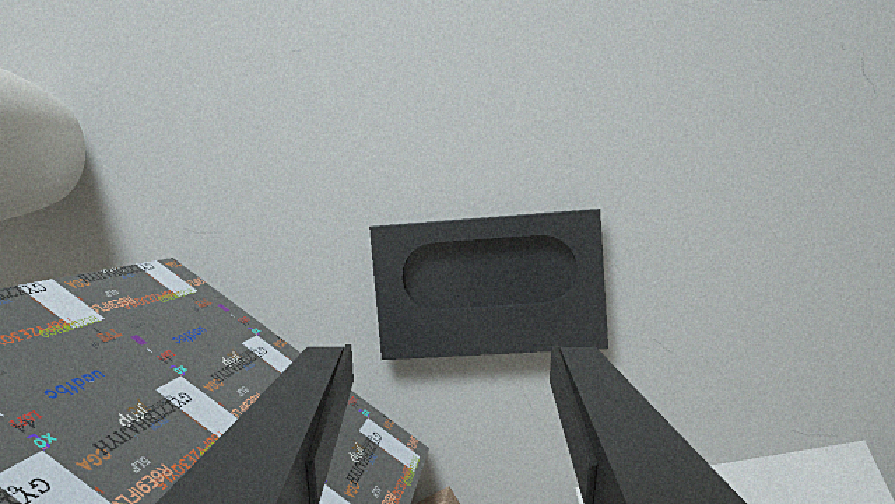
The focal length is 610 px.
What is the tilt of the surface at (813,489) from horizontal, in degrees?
~37°
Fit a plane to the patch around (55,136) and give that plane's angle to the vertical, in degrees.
~9°
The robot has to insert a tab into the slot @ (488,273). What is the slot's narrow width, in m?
~0.029 m
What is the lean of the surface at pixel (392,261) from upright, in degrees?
~90°
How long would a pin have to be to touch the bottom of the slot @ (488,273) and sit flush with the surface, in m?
~0.005 m
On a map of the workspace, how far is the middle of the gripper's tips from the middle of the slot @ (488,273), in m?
~0.003 m
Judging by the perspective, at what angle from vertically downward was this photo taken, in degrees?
~8°
